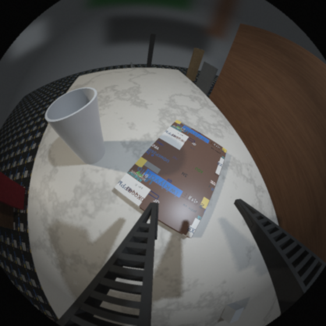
What lateral correction lines the TCP up with the cup at (78, 123)?
A: left 12.0 centimetres
B: right 12.0 centimetres
A
Find how much the cup at (78, 123) is above or below the end effector axis, per the wrist camera.
A: up 6.6 centimetres
B: down 6.6 centimetres
A
Would the cup at (78, 123) remain out ahead of the end effector after it moves 6 centimetres forward?
A: No
B: Yes
A
